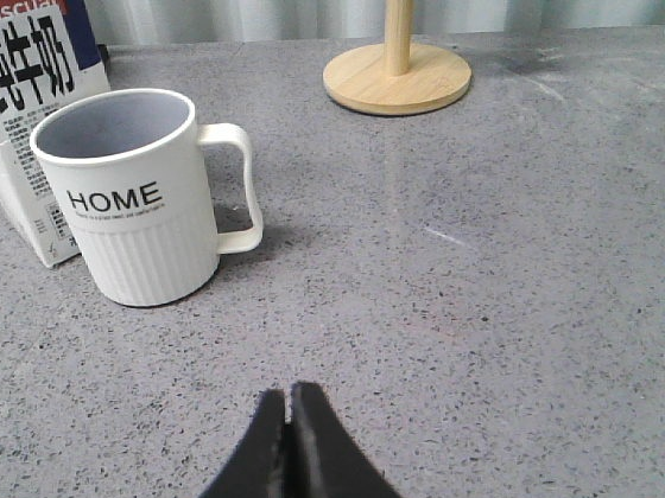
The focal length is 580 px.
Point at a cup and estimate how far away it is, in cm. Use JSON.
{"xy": [120, 157], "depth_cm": 26.9}
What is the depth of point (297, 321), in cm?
31.1
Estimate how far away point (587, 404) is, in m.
0.255
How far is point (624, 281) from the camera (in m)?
0.311
